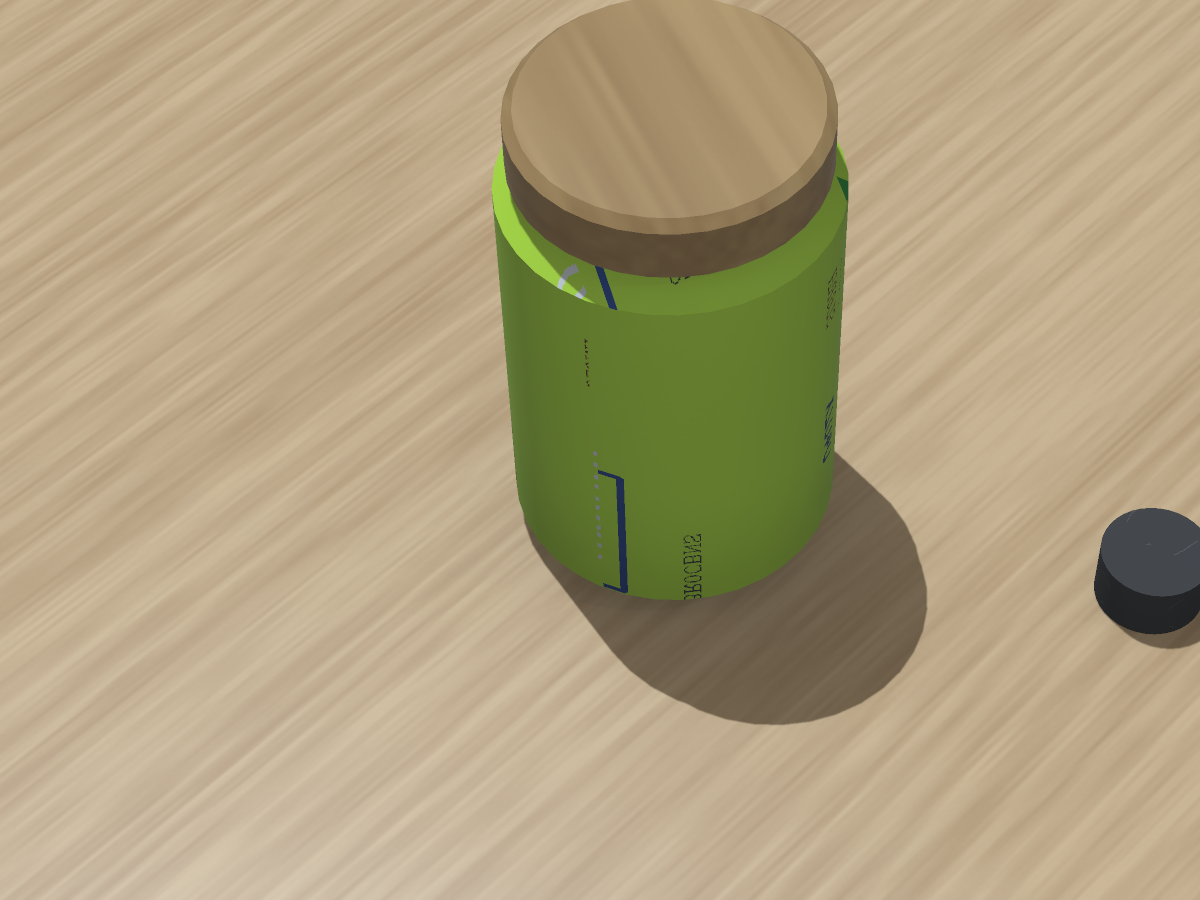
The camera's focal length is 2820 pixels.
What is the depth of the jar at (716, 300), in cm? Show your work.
Real size ≈ 6.4 cm
Opposite edges: (501, 300), (842, 300)
Apparent size = 842 − 501 = 341 px
Depth = focal length × real size ÷ apparent size = 2820 × 6.4 ÷ 341 = 52.9 cm
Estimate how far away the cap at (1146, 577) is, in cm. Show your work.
Real size ≈ 2.5 cm
Opposite edges: (1146, 508), (1146, 633)
Apparent size = 633 − 508 = 125 px
Depth = focal length × real size ÷ apparent size = 2820 × 2.5 ÷ 125 = 56.4 cm
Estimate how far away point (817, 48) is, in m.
0.674
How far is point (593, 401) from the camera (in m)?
0.523
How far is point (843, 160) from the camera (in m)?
0.521
